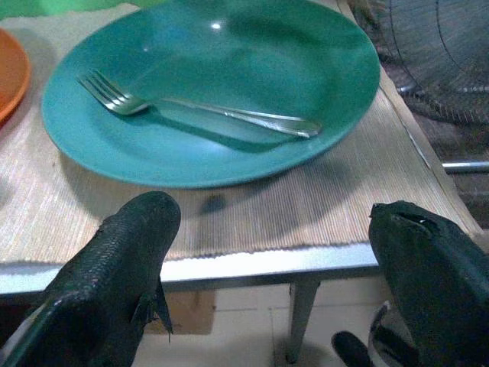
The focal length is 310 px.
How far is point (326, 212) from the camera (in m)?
0.167
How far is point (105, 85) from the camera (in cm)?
22.5
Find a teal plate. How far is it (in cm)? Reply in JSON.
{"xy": [293, 57], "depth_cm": 23.8}
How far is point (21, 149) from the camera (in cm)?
21.4
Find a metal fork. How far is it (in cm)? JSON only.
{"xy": [118, 99], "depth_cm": 22.1}
